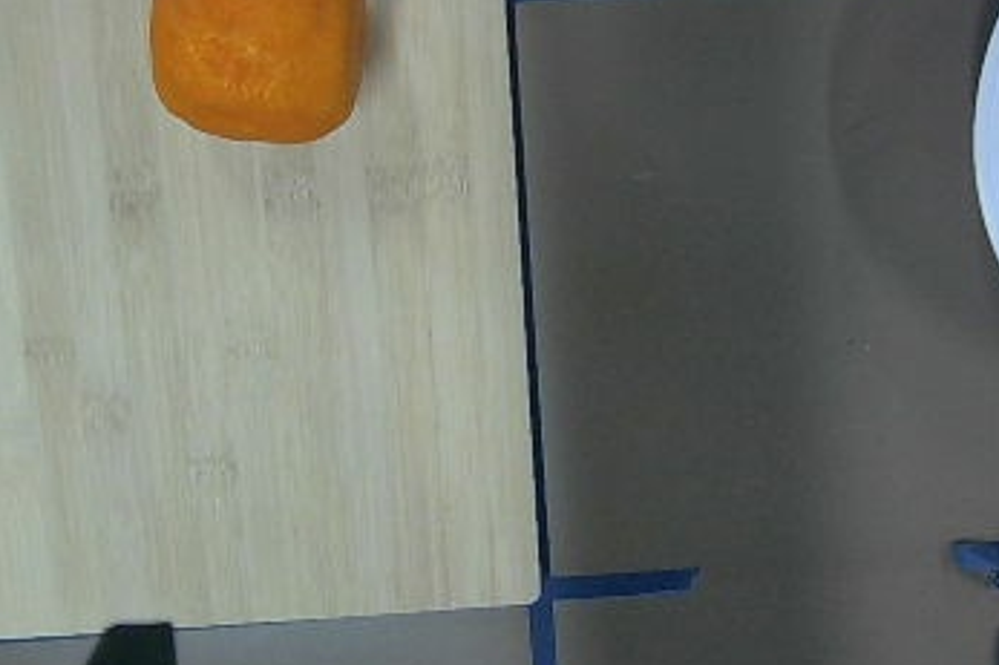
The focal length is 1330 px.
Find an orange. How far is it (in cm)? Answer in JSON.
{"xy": [260, 4], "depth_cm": 41.8}
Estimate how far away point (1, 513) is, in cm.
52.0
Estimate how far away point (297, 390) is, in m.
0.512
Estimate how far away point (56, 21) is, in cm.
48.8
